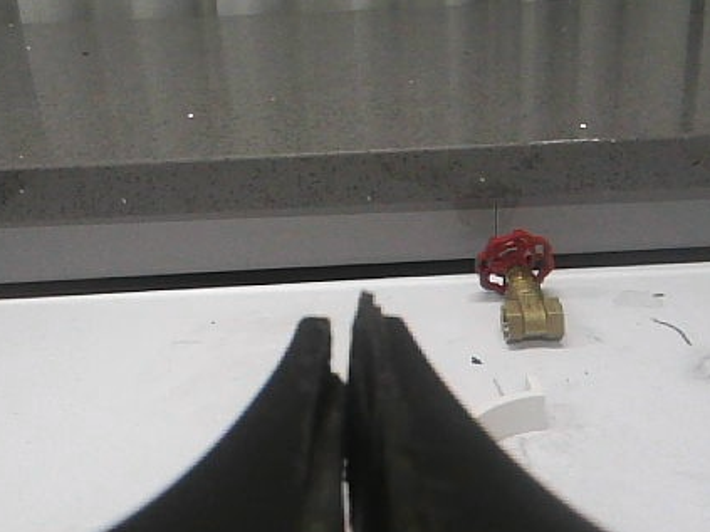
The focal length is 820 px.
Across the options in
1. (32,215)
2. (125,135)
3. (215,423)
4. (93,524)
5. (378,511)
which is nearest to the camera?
(378,511)

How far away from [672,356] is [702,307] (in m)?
0.07

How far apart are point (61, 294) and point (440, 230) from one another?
273 mm

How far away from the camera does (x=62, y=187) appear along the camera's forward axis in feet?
1.84

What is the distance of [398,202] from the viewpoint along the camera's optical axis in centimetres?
57.2

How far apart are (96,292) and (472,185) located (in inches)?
10.87

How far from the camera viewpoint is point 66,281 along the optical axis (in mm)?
598

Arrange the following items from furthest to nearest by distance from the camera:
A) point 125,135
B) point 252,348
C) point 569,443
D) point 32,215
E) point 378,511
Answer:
1. point 125,135
2. point 32,215
3. point 252,348
4. point 569,443
5. point 378,511

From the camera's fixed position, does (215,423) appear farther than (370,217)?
No

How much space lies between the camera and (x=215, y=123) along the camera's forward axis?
63.1 cm

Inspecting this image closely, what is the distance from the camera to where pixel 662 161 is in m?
0.55

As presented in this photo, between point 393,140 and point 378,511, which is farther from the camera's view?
point 393,140

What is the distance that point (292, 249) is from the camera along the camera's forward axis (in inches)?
23.22

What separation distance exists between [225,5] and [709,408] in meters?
0.91

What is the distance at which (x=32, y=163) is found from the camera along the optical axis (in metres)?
0.56

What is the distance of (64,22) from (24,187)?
0.66 m

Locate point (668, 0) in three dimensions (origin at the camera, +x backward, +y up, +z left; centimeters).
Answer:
(-106.4, 34.9, -41.4)

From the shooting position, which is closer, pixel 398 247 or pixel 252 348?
pixel 252 348

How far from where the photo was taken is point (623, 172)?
1.831 ft

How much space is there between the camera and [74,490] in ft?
1.33

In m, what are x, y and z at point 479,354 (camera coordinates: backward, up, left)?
(-0.495, -0.052, -0.074)

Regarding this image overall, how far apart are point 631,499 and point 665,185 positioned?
0.26m

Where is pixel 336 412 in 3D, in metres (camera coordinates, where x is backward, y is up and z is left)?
(-0.107, -0.018, 0.002)
